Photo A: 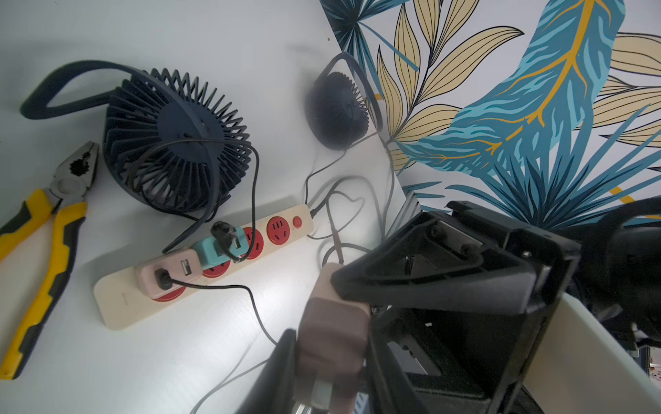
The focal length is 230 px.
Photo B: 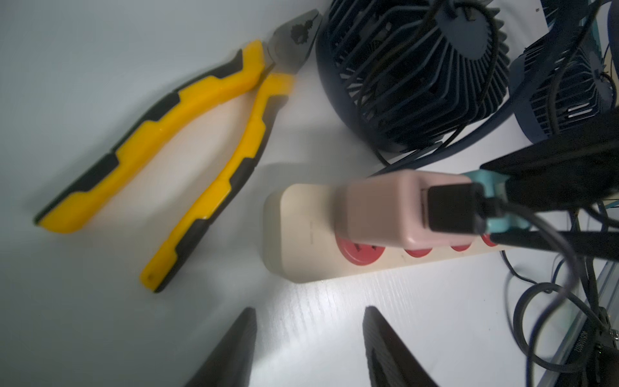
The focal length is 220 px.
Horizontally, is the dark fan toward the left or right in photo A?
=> left
